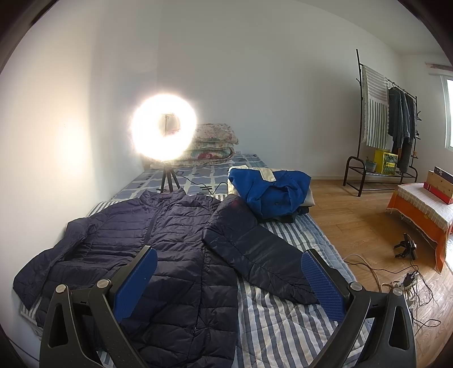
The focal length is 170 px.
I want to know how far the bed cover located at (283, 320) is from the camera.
26.3 centimetres.
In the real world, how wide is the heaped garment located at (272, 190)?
25.4 centimetres.
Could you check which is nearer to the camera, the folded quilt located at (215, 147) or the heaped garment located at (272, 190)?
The heaped garment.
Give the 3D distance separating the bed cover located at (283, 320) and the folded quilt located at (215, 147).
122.7 centimetres.
